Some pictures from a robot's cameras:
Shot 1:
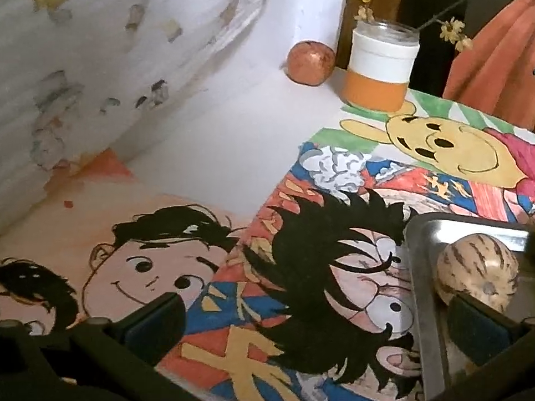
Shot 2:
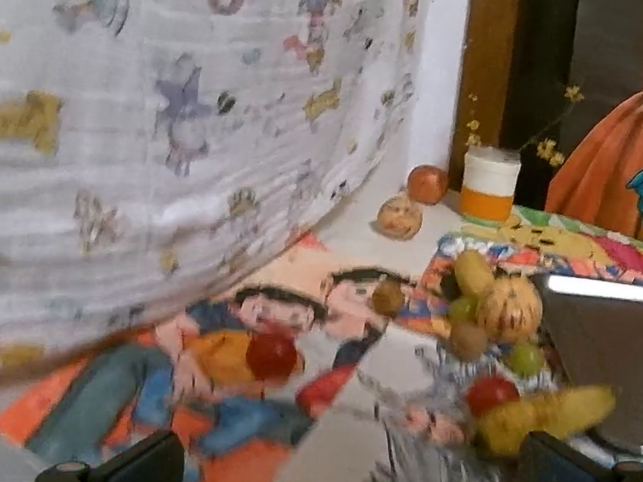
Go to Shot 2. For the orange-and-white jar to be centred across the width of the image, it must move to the left.
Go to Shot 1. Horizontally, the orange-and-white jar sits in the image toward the right.
